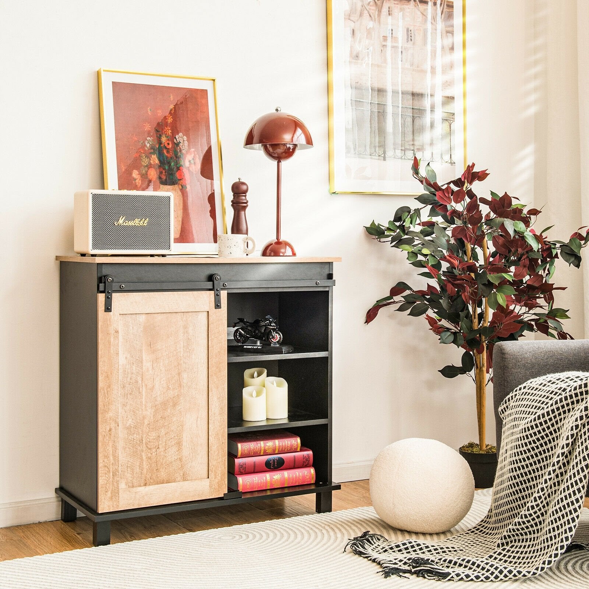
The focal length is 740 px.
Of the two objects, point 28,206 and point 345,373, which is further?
point 345,373

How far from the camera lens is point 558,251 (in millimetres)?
2932

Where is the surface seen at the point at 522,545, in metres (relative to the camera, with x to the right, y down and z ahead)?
(0.62, 0.69, 2.02)

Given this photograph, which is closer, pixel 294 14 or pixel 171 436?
pixel 171 436

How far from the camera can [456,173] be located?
10.8 feet

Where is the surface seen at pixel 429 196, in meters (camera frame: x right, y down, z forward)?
(0.54, -0.39, 2.95)

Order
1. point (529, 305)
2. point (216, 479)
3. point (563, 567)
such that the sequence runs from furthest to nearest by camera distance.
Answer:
1. point (529, 305)
2. point (216, 479)
3. point (563, 567)

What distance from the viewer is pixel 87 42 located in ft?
8.43

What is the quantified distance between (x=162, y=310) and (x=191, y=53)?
1032 mm

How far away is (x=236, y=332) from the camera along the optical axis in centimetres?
262

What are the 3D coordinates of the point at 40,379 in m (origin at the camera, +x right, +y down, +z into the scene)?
(-0.87, 0.29, 2.53)

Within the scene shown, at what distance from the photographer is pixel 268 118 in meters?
2.61

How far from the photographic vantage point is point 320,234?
9.83 feet

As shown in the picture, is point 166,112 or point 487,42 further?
point 487,42

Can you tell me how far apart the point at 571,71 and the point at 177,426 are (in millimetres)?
2409

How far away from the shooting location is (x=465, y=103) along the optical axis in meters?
3.28

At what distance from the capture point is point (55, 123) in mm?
2533

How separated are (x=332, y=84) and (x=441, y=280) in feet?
2.96

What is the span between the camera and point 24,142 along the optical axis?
2492 millimetres

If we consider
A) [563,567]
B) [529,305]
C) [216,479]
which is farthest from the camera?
[529,305]

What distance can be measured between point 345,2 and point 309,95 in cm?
42

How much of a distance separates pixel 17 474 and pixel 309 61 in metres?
1.89

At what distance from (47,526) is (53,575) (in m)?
0.52
